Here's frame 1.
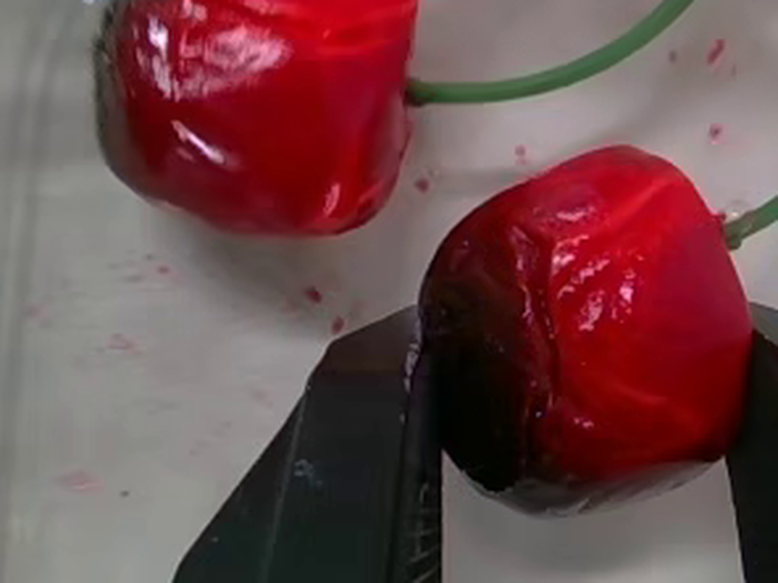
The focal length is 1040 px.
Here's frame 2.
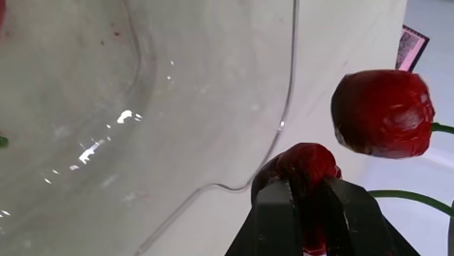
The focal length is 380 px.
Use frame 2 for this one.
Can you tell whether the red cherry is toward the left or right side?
Right
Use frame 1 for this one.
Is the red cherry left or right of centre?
Right
